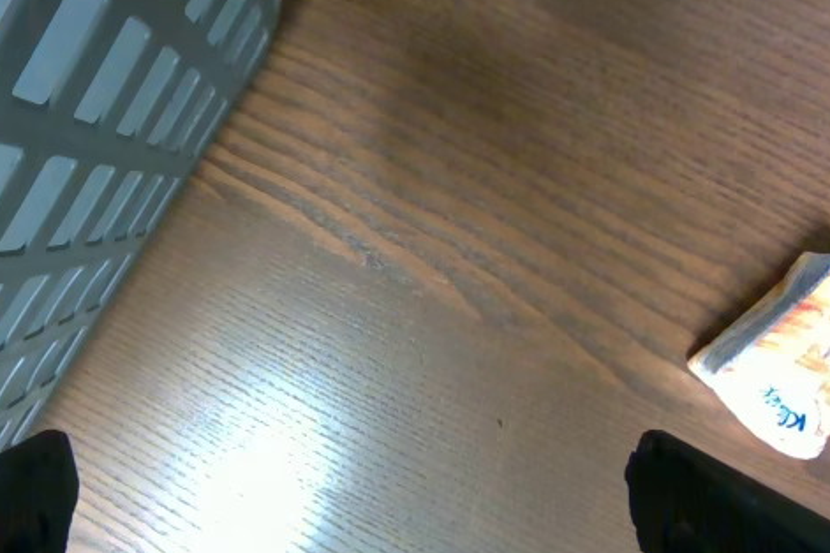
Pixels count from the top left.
1. From the wrist cam's point of view, where is the grey slatted basket at (14,78) relative to the gripper's aim, horizontally and vertically in cm? A rough figure will do. Reply in plain English.
The alignment correction needed for the grey slatted basket at (14,78) in the tool frame is 7 cm to the left and 6 cm up.
2. You're trying to reach the crinkled snack bag at (790,367). Move left or right? Reply in plain English.
With respect to the fingers, the crinkled snack bag at (790,367) is located on the right.
